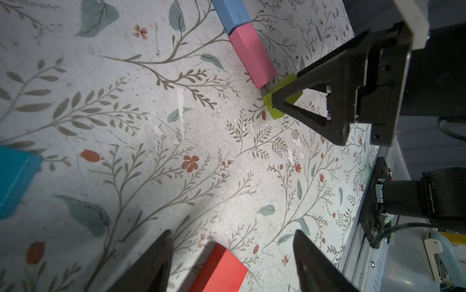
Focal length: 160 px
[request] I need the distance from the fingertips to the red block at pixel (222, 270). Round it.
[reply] around 4 cm
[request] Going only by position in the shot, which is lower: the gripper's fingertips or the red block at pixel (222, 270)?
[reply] the red block at pixel (222, 270)
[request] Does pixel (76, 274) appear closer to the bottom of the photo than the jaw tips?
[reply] yes
